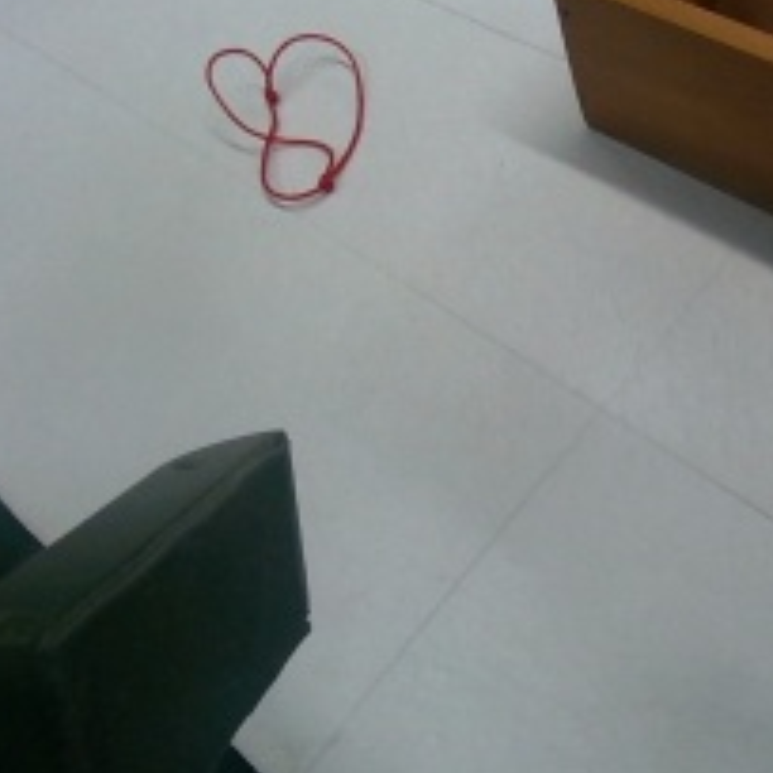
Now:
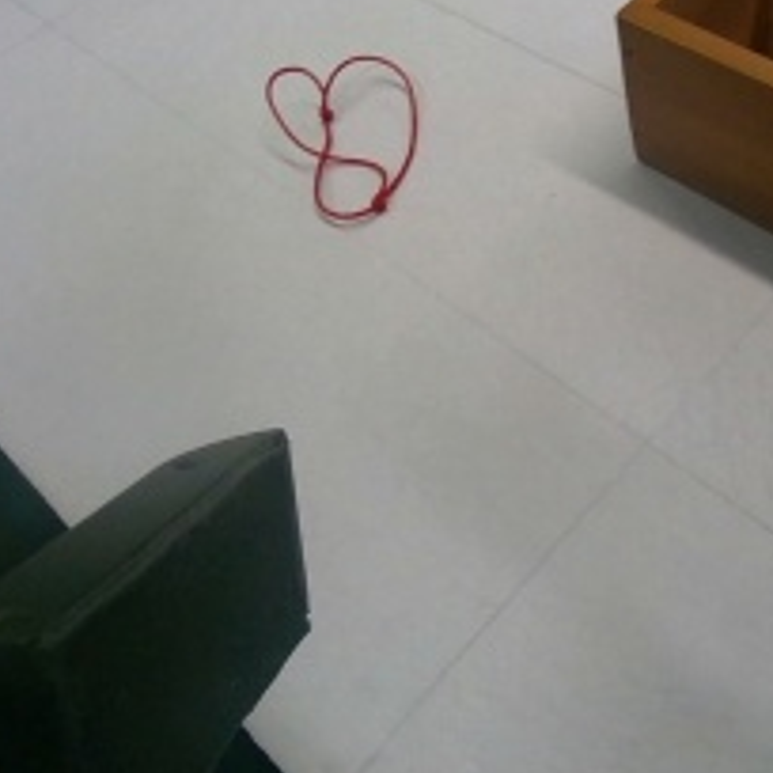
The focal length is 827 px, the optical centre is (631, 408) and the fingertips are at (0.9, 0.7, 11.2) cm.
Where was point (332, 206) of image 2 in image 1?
[279, 188]
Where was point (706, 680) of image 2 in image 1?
[667, 643]
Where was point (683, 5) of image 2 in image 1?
out of view
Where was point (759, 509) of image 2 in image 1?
[716, 469]
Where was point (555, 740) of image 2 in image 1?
[516, 711]
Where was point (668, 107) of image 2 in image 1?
[612, 69]
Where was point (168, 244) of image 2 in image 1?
[116, 235]
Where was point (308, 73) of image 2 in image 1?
[249, 54]
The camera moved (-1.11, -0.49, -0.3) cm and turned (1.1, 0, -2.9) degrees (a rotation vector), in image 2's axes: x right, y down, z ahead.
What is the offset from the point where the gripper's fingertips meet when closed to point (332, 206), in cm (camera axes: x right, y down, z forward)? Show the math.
Same point in image 1: (279, 188)
Lens distortion: small
Corrected for the turn = (279, 188) rotated by (-1.1, 0, 2.9) degrees = (292, 188)
Disparity in x = 292 − 332 = -40 px
Pixels from centre = 292 − 631 = -339 px
Depth = (focal length × move right − pixels from centre × move ahead) / disparity = (827 × (-1.11) − (-339) × (-0.3)) / (-40) = (-917.97 − 101.7) / (-40) = -1019.67 / (-40) = 25.5 cm
Right of the camera = (x − centre x) × depth / focal length = (332 − 631) × 25.5 / 827 = -9.2 cm
Down from the camera = (y − centre y) × depth / focal length = (206 − 408) × 25.5 / 827 = -6.2 cm
From the fingertips = (right, down, depth) − fingertips = (-9.2, -6.2, 25.5) − (0.9, 0.7, 11.2) = (-10.1, -6.9, 14.3) cm
Between the fingers? no
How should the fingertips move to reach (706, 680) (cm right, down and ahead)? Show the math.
Same point in image 1: (667, 643)
Lens distortion: small
Corrected for the turn = (667, 643) rotated by (-1.1, 0, 2.9) degrees = (655, 662)
Disparity in x = 655 − 706 = -51 px
Pixels from centre = 655 − 631 = 24 px
Depth = (focal length × move right − pixels from centre × move ahead) / disparity = (827 × (-1.11) − 24 × (-0.3)) / (-51) = (-917.97 − (-7.2)) / (-51) = -910.77 / (-51) = 17.9 cm
Right of the camera = (x − centre x) × depth / focal length = (706 − 631) × 17.9 / 827 = 1.6 cm
Down from the camera = (y − centre y) × depth / focal length = (680 − 408) × 17.9 / 827 = 5.9 cm
From the fingertips = (right, down, depth) − fingertips = (1.6, 5.9, 17.9) − (0.9, 0.7, 11.2) = (0.7, 5.2, 6.7) cm
Between the fingers? no
